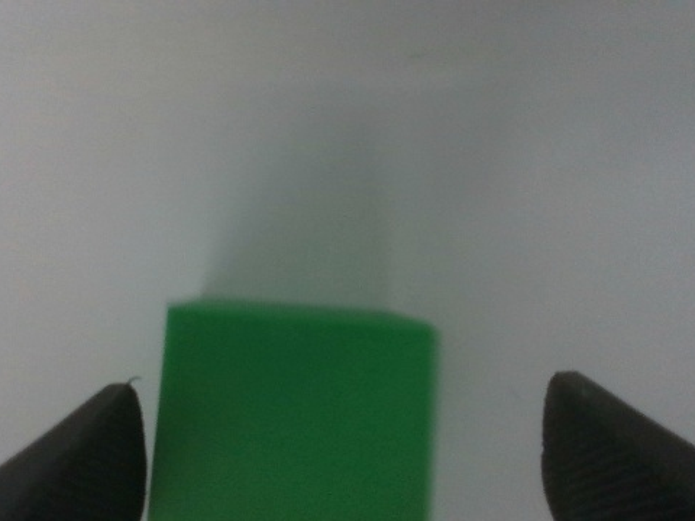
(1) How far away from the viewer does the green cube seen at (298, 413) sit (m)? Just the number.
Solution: 0.13
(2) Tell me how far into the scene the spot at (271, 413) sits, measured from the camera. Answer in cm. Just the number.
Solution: 13
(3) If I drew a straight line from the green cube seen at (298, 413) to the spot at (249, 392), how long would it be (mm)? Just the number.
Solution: 11
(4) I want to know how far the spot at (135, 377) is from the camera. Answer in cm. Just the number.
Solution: 18
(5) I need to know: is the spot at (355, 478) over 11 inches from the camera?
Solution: No
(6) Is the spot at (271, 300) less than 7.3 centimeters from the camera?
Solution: No
